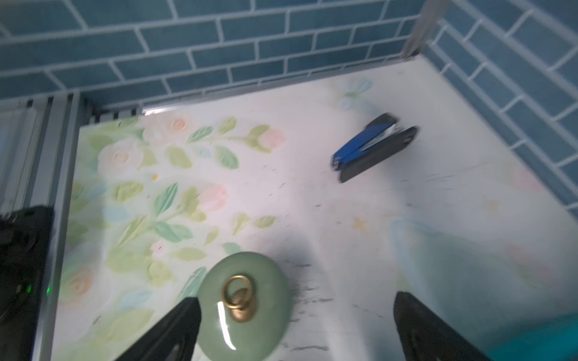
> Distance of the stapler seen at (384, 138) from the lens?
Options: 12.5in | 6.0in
12.5in
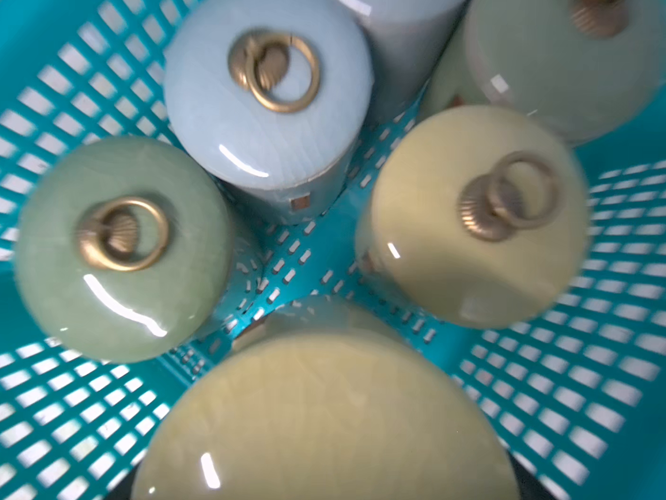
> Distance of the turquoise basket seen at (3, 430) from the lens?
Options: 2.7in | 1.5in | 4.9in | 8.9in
4.9in
